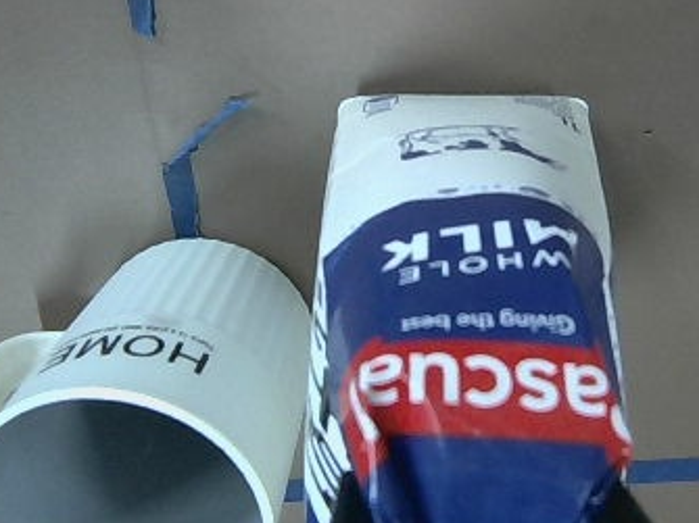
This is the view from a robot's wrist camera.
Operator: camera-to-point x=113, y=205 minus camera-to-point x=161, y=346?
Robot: 0.065 m
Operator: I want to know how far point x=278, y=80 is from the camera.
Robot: 0.302 m
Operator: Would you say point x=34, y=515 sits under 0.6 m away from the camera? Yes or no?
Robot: Yes
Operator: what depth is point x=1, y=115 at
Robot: 0.318 m
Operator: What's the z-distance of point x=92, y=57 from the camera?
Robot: 0.306 m
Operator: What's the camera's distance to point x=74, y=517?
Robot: 0.300 m
